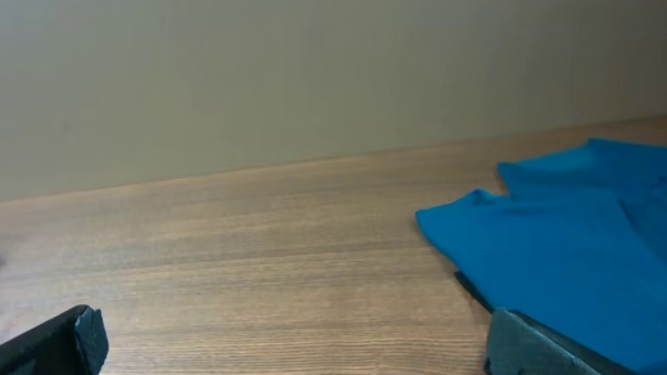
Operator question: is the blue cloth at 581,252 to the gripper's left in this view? no
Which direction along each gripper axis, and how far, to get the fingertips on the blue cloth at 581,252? 241 mm to the right, then 136 mm down, then 224 mm forward
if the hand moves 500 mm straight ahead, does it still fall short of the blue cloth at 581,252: no
